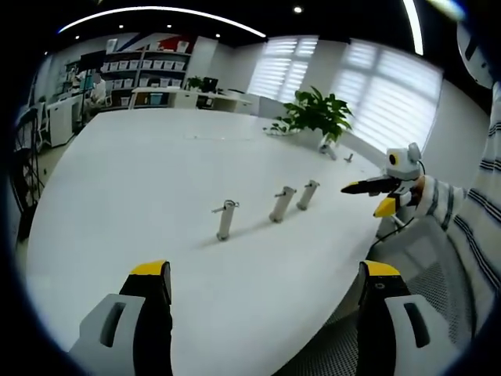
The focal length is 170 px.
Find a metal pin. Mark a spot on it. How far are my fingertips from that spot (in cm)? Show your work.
Where the fingertips would meet: at (266, 269), depth ≈ 11.6 cm
Metal pin: at (311, 186), depth ≈ 32.8 cm
Ahead = object depth − fingertip depth = 32.8 − 11.6 = 21.2 cm
Right of the fingertips ≈ 9.8 cm
Down from the fingertips ≈ -7.0 cm
Straight-line distance = √(ahead² + right² + down²) = √(21.2² + 9.8² + (-7.0)²) = 24.4 cm
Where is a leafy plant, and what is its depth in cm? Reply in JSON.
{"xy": [314, 111], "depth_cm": 80.2}
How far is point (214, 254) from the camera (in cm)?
20.0
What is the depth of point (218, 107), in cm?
328.8
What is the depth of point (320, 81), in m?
2.33
